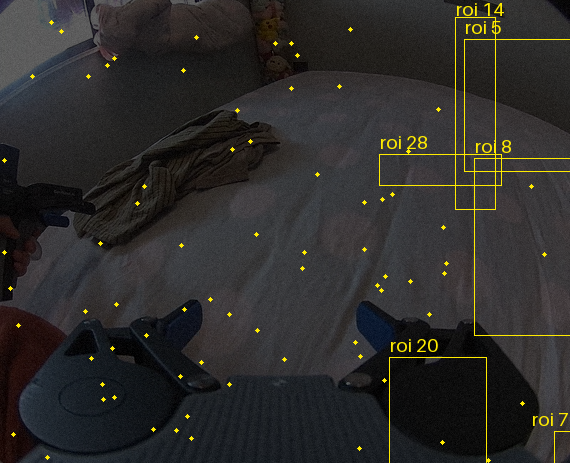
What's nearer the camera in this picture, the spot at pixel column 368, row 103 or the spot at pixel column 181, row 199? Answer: spot at pixel column 181, row 199
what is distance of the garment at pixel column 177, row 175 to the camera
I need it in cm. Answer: 40.5
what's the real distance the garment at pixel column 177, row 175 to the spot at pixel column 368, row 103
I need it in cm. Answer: 54.8
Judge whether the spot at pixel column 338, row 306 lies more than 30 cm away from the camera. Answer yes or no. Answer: no
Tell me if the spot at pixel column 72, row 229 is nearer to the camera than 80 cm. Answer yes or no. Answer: yes
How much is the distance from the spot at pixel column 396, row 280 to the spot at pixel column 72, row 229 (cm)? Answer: 56.2
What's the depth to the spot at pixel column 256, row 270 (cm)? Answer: 29.4
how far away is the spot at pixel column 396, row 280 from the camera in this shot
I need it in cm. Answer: 25.9
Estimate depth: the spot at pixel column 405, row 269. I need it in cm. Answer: 26.6
